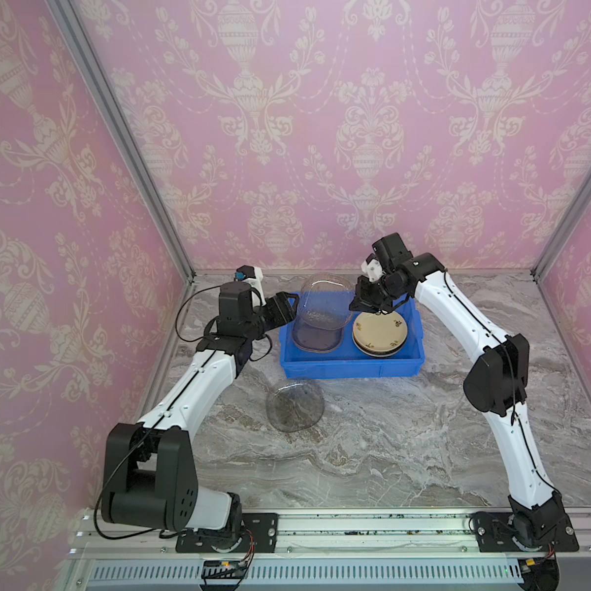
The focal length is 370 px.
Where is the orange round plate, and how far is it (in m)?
(362, 349), 1.002 m
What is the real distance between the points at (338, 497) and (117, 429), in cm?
51.9
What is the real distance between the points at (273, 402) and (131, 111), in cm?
78.7
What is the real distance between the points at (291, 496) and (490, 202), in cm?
93.4
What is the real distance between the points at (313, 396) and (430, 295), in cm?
44.6
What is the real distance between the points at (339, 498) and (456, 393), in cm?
39.0
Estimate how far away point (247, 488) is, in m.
0.817
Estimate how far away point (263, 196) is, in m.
1.048
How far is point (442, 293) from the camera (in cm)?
66.0
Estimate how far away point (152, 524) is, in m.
0.434
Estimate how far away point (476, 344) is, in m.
0.601
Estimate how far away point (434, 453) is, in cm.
86.0
